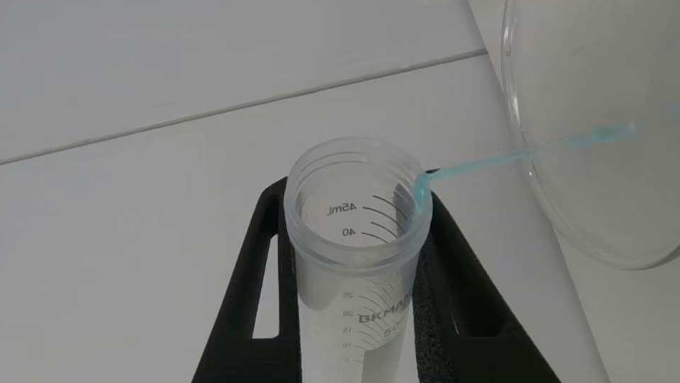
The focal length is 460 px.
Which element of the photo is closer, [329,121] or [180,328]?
[180,328]

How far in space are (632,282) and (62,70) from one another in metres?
0.489

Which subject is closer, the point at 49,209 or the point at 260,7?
the point at 49,209

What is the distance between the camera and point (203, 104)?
407 mm

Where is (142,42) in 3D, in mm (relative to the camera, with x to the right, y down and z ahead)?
(-185, -139, 425)

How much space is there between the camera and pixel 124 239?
36.8 centimetres

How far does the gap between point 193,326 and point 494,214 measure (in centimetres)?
25.4

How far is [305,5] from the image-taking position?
17.29 inches

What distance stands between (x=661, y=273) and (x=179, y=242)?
0.331m

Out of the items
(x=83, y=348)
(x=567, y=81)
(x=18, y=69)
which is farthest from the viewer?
(x=18, y=69)

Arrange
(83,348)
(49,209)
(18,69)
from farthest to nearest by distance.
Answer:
(18,69) > (49,209) > (83,348)

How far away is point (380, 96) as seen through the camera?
1.348 ft

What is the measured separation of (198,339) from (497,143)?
290 millimetres

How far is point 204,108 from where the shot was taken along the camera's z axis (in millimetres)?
406

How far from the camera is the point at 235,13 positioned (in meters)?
0.436

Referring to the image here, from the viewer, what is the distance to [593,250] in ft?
1.110

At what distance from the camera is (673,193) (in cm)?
25.0

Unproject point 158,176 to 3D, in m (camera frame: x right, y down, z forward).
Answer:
(-0.155, -0.012, 0.385)

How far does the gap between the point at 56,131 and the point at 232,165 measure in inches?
6.44

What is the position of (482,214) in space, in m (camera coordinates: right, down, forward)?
(0.113, 0.018, 0.375)

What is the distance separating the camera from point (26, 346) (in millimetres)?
339

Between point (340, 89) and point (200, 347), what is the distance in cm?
24.6

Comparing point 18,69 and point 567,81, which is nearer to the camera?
point 567,81
